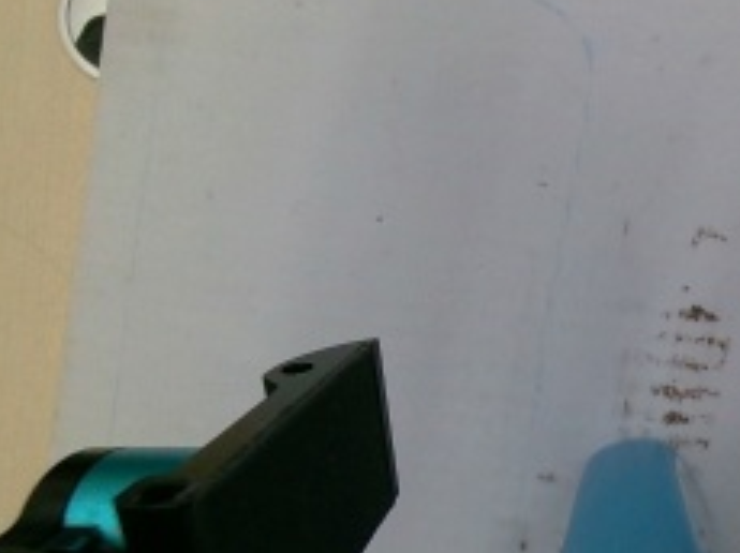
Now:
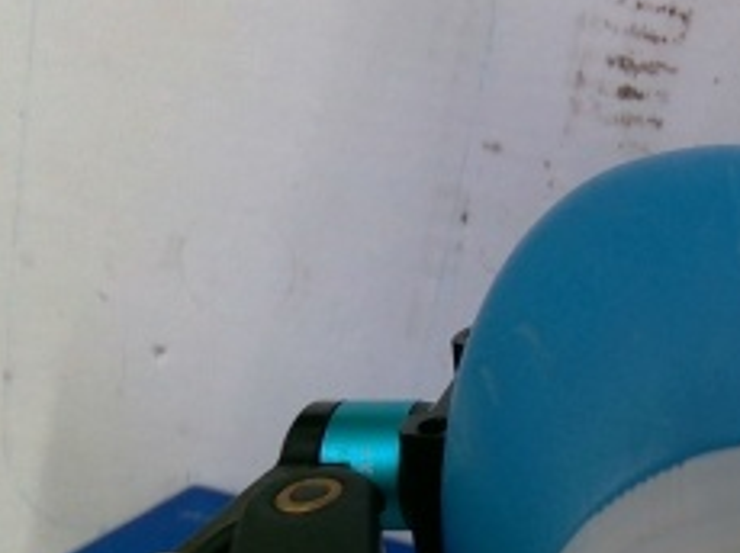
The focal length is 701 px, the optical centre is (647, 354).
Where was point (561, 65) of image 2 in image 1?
[608, 398]
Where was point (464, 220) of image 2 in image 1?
[523, 548]
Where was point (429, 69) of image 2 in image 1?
[483, 411]
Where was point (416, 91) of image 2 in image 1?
[472, 432]
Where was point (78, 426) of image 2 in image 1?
out of view
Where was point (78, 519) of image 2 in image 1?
out of view
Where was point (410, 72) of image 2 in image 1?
[465, 415]
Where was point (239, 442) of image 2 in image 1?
out of view
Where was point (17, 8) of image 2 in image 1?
[104, 390]
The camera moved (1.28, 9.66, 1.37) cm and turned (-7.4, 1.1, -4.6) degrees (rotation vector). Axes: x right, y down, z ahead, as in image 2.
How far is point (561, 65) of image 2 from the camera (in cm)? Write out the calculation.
Match in image 1: (608, 398)
Lens distortion: small
Without the rotation = (608, 398) rotated by (7.4, -1.1, 4.6) degrees = (595, 304)
Disparity in y = 304 − 65 = 239 px
Pixels from centre = 304 − 354 = -50 px
Depth = (focal length × move down − pixels from centre × move ahead) / disparity = (701 × 9.66 − (-50) × 1.37) / 239 = (6771.66 − (-68.5)) / 239 = 6840.16 / 239 = 28.6 cm
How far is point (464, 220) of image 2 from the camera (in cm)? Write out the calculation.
Match in image 1: (523, 548)
Lens distortion: small
Without the rotation = (523, 548) rotated by (7.4, -1.1, 4.6) degrees = (501, 443)
Disparity in y = 443 − 220 = 223 px
Pixels from centre = 443 − 354 = 89 px
Depth = (focal length × move down − pixels from centre × move ahead) / disparity = (701 × 9.66 − 89 × 1.37) / 223 = (6771.66 − 121.93) / 223 = 6649.73 / 223 = 29.8 cm
